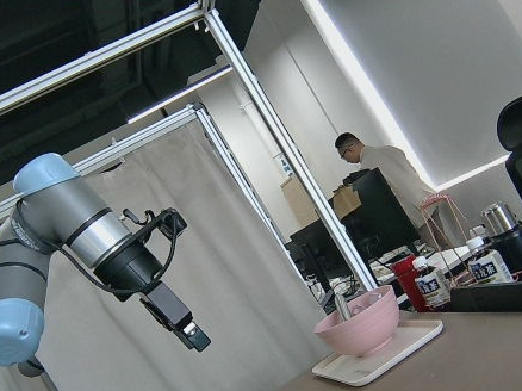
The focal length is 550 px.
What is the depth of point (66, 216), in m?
0.65
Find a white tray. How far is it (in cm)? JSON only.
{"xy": [349, 370], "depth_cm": 114.2}
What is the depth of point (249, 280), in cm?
197.3
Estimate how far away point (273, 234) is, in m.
2.01
